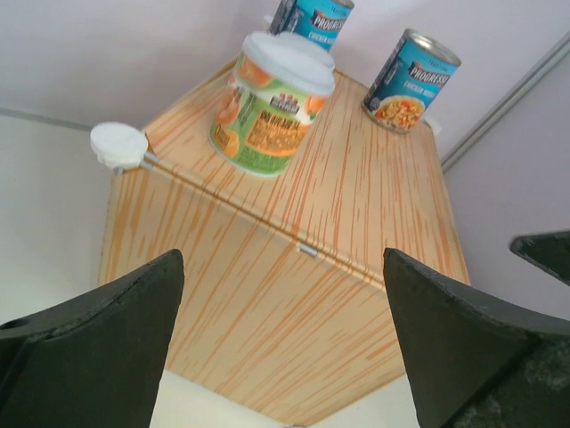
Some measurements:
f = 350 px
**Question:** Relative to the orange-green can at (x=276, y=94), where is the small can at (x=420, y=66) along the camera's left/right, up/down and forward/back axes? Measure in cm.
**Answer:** Right by 17.4cm, then up by 10.2cm, then forward by 19.0cm

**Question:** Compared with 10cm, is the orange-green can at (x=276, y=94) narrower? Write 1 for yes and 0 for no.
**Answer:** 1

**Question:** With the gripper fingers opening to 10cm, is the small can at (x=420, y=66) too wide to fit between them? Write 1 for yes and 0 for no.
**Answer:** 0

